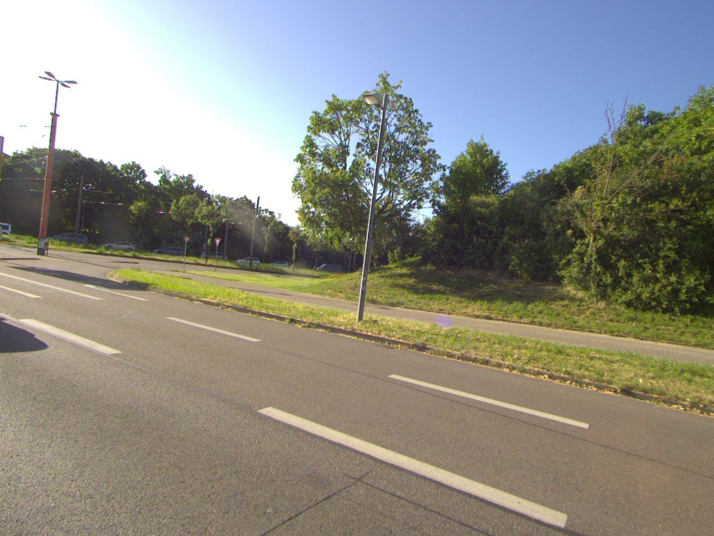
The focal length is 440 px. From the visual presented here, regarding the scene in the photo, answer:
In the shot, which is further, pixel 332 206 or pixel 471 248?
pixel 332 206

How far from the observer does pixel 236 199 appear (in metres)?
79.5

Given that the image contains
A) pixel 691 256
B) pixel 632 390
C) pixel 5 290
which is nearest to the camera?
pixel 632 390

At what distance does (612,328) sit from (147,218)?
75579 mm

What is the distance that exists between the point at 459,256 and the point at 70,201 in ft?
208

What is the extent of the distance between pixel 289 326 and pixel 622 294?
499 inches

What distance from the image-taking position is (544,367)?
29.4 ft

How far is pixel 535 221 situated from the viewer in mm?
21209

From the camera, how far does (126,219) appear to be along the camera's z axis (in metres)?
68.7

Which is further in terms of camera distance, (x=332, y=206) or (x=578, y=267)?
(x=332, y=206)

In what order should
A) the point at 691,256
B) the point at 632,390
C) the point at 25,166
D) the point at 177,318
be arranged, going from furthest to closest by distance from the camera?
the point at 25,166 → the point at 691,256 → the point at 177,318 → the point at 632,390

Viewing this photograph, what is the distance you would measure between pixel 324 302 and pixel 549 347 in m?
10.1

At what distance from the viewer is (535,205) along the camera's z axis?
23.1 metres

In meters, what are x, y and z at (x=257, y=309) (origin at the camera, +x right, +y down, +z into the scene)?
(-3.02, 1.23, 13.30)

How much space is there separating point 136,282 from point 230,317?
7845 millimetres

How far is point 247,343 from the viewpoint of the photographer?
27.9ft

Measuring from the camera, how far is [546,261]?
20107 mm

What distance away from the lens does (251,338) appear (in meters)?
9.21

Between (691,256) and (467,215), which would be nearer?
(691,256)

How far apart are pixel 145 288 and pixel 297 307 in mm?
6246

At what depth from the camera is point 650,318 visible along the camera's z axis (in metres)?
15.3

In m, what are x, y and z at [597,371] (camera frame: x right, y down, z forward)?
(4.75, 1.96, 8.73)

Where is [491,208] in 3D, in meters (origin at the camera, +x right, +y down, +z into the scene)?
(7.47, -3.14, 24.56)
